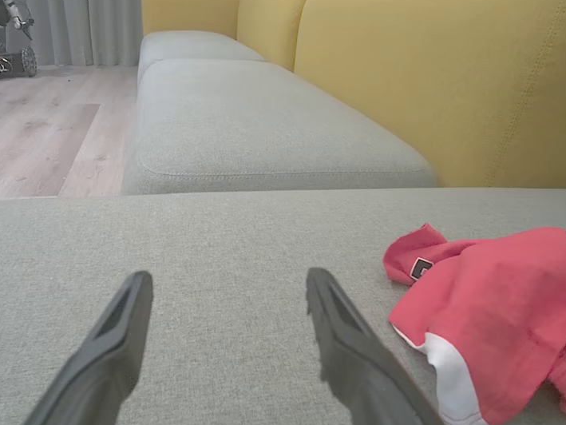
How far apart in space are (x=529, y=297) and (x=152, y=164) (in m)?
0.548

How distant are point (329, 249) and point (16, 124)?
2.019m

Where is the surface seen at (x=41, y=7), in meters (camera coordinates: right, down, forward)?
(-1.983, -1.709, 3.072)

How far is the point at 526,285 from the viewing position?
0.242 m

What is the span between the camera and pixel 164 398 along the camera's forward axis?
21.1 cm

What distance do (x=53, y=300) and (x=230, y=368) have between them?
14.5 cm

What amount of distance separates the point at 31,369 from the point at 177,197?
0.275 m

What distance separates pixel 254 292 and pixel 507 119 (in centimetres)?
59.4

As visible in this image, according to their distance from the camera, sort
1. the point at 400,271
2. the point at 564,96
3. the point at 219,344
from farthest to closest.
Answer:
1. the point at 564,96
2. the point at 400,271
3. the point at 219,344

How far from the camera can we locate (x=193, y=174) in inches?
24.38

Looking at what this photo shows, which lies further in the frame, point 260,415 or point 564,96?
point 564,96

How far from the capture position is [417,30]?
899 millimetres

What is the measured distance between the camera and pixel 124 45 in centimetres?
341.3

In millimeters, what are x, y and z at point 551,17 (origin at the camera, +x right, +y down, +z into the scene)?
(392, -285, 639)

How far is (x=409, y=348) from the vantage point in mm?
268

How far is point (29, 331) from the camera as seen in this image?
0.238m

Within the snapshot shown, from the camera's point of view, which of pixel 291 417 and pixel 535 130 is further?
pixel 535 130

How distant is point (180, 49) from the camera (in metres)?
1.835

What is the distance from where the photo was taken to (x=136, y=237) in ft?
1.167

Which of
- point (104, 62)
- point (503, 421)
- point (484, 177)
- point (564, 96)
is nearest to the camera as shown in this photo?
point (503, 421)

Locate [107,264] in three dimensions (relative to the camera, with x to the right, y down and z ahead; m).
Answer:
(-0.149, 0.043, 0.312)

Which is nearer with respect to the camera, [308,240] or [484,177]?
[308,240]

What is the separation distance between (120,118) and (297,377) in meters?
2.094
